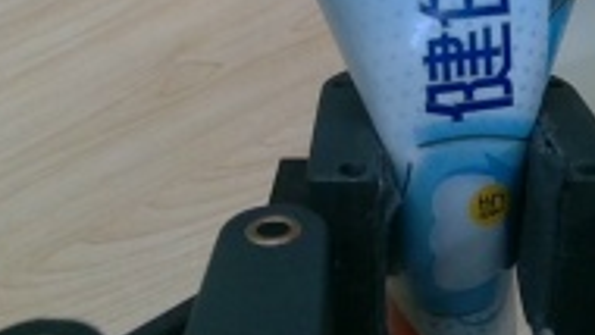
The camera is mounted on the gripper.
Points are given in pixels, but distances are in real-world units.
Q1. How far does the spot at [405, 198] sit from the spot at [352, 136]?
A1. 1.1 cm

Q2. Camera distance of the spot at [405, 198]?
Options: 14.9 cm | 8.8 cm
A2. 8.8 cm

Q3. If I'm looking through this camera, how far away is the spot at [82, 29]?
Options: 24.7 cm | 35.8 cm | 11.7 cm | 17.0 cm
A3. 35.8 cm

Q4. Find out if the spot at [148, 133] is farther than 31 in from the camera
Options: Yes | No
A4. No

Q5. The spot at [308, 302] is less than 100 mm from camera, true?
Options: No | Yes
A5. Yes

